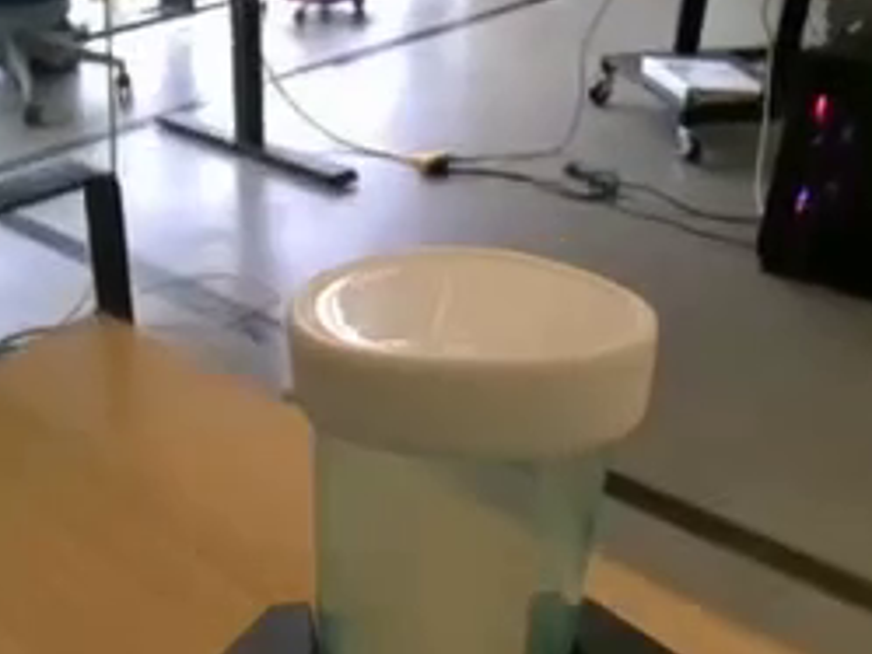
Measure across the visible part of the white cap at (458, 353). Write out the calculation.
True span ≈ 2.5 cm
Opposite edges: (292, 353), (653, 353)
Span in the image = 653 - 292 = 361 px
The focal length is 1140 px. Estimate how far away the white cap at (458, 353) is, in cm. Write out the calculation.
Distance from the camera = focal length × true span / span in the image = 1140 × 2.5 / 361 = 7.9 cm
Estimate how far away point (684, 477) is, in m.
1.921
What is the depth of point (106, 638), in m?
0.163
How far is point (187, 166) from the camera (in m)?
3.080
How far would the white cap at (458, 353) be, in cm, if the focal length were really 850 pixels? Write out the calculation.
Distance from the camera = focal length × true span / span in the image = 850 × 2.5 / 361 = 5.9 cm
